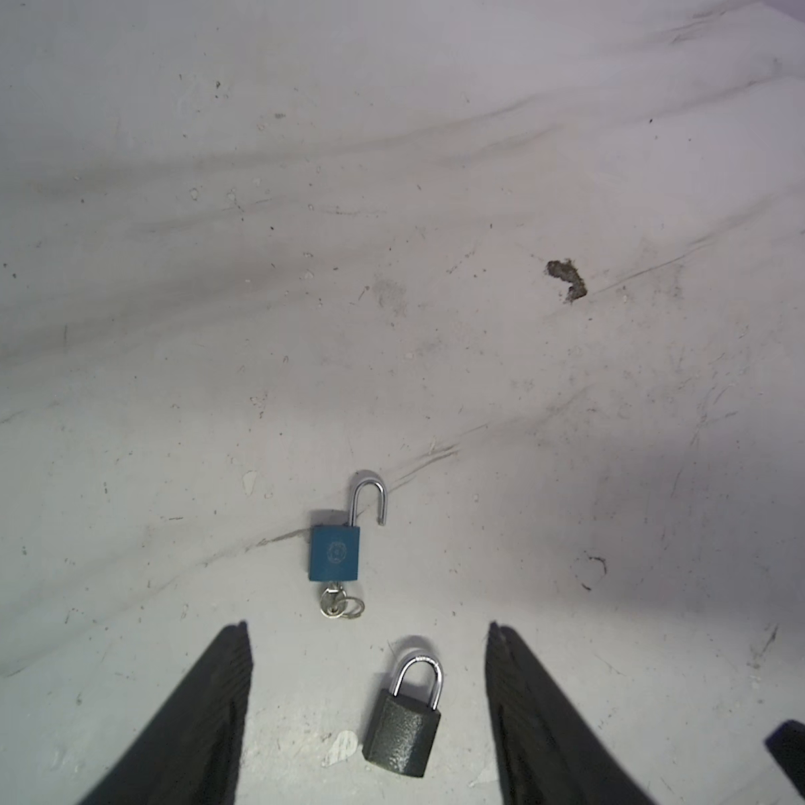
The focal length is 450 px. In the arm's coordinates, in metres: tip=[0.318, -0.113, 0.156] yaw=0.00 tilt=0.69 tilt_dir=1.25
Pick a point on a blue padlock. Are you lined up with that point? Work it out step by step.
Blue padlock: at (335, 551)
Spot straight below the gripper: (298, 559)
Gap right in the image ≈ 0.017 m
Gap up in the image ≈ 0.004 m
Image right, in the arm's axes = (cos(yaw), sin(yaw)) = (cos(0.00), sin(0.00)) = (1.000, 0.000)
Image up, in the arm's axes = (-sin(yaw), cos(yaw)) = (0.000, 1.000)
Move = gap right × image right + gap up × image up = 0.017 × (1.000, 0.000) + 0.004 × (0.000, 1.000) = (0.017, 0.004) m
Target = tip + move = (0.318, -0.113) + (0.017, 0.004) = (0.335, -0.109) m
Distance to move = √(0.017² + 0.004²) = 0.017 m
Lined up (within 0.02 m)? 0.017 < 0.02, so yes
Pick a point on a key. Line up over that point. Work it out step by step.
Key: at (337, 604)
Spot straight below the gripper: (298, 559)
Gap right in the image ≈ 0.019 m
Gap up in the image ≈ -0.021 m
Image right, in the arm's axes = (cos(yaw), sin(yaw)) = (cos(0.00), sin(0.00)) = (1.000, 0.000)
Image up, in the arm's axes = (-sin(yaw), cos(yaw)) = (0.000, 1.000)
Move = gap right × image right + gap up × image up = 0.019 × (1.000, 0.000) + (-0.021) × (0.000, 1.000) = (0.019, -0.021) m
Target = tip + move = (0.318, -0.113) + (0.019, -0.021) = (0.337, -0.134) m
Distance to move = √(0.019² + (-0.021)²) = 0.028 m
Lined up to begin with (within 0.02 m)? 0.028 ≥ 0.02, so no
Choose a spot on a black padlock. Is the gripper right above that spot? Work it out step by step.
Black padlock: at (402, 725)
Spot straight below the gripper: (298, 559)
Gap right in the image ≈ 0.051 m
Gap up in the image ≈ -0.074 m
Image right, in the arm's axes = (cos(yaw), sin(yaw)) = (cos(0.00), sin(0.00)) = (1.000, 0.000)
Image up, in the arm's axes = (-sin(yaw), cos(yaw)) = (0.000, 1.000)
Move = gap right × image right + gap up × image up = 0.051 × (1.000, 0.000) + (-0.074) × (0.000, 1.000) = (0.051, -0.074) m
Target = tip + move = (0.318, -0.113) + (0.051, -0.074) = (0.369, -0.187) m
Distance to move = √(0.051² + (-0.074)²) = 0.090 m
Lined up (within 0.02 m)? 0.090 ≥ 0.02, so no
